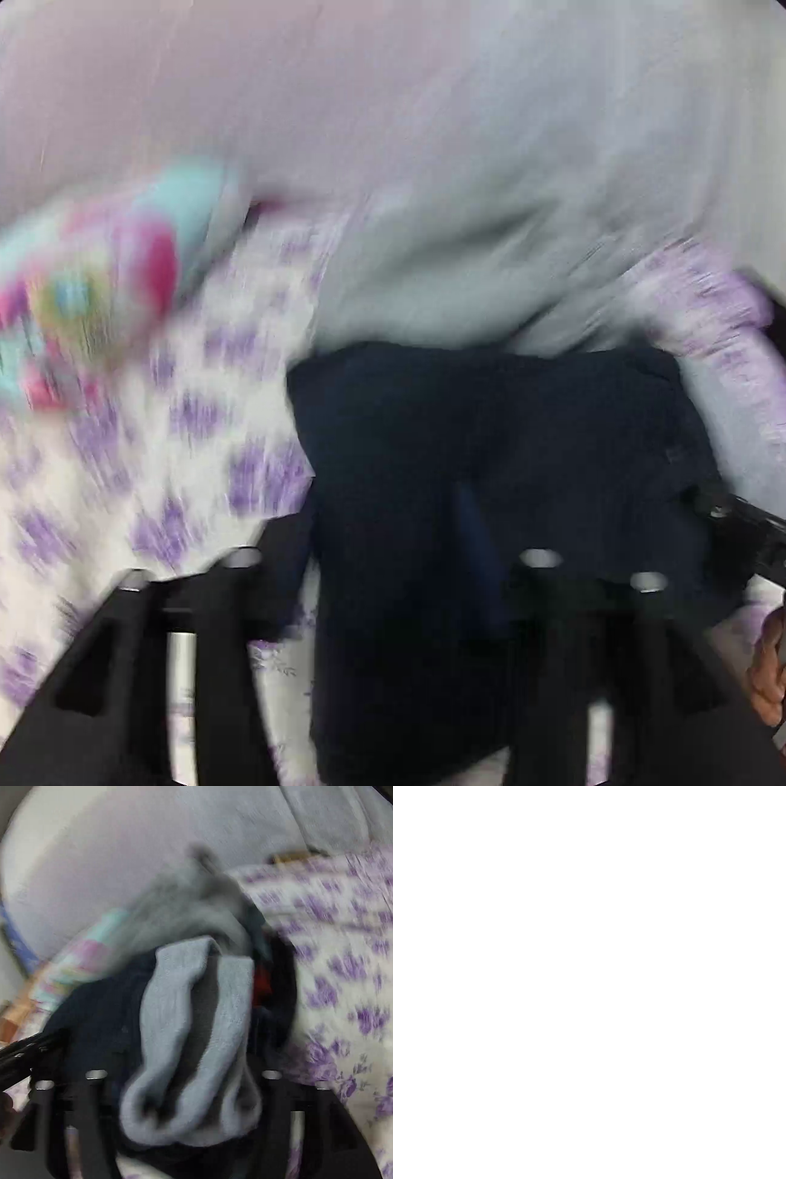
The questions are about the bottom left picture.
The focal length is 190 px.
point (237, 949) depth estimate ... 15.2 centimetres
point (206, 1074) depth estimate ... 7.0 centimetres
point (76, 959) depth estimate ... 44.1 centimetres
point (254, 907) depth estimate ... 21.8 centimetres
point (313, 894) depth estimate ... 30.3 centimetres
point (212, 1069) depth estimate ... 7.1 centimetres
